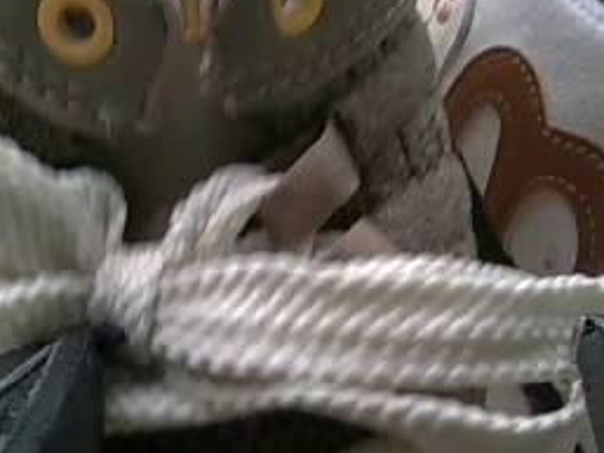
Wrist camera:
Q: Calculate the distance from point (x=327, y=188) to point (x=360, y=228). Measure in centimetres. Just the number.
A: 0.8
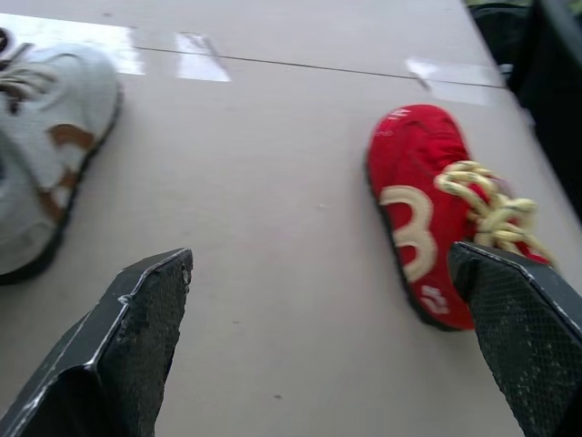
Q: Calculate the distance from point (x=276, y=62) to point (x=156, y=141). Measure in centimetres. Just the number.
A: 12.8
